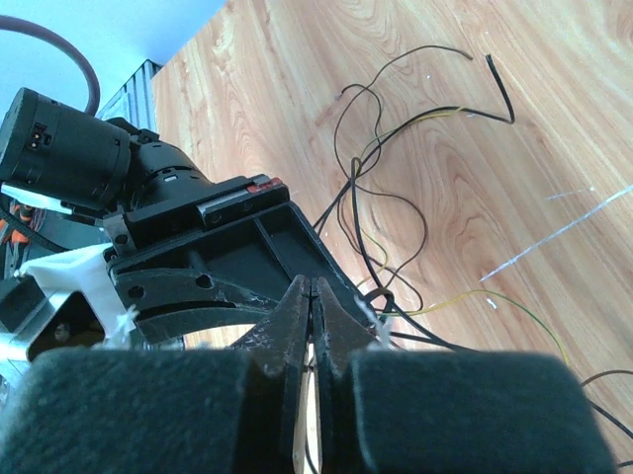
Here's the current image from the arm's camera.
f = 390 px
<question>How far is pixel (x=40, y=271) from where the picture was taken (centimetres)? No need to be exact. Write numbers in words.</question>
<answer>eighteen centimetres</answer>
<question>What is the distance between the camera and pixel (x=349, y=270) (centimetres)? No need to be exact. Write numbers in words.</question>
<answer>thirty-eight centimetres</answer>
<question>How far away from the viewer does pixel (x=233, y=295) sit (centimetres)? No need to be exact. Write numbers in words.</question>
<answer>eighteen centimetres</answer>
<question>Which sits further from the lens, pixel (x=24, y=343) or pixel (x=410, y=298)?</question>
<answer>pixel (x=410, y=298)</answer>
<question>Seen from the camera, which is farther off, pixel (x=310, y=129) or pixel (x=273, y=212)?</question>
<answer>pixel (x=310, y=129)</answer>
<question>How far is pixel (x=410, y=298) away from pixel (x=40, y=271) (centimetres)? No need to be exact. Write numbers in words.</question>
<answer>twenty-seven centimetres</answer>
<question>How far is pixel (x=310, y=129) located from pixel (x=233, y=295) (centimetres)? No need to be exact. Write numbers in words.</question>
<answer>thirty centimetres</answer>
